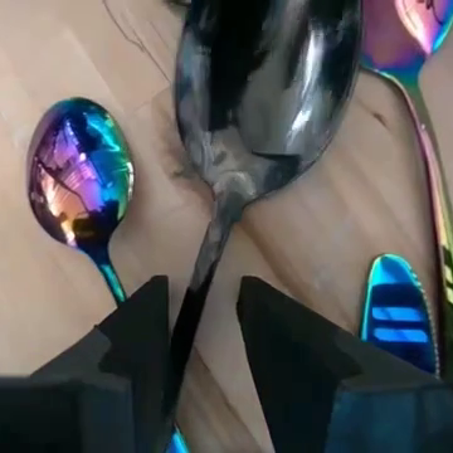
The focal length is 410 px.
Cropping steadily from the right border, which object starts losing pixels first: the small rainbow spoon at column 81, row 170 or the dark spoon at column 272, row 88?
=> the dark spoon
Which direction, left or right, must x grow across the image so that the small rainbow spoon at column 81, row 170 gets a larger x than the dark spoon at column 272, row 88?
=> left
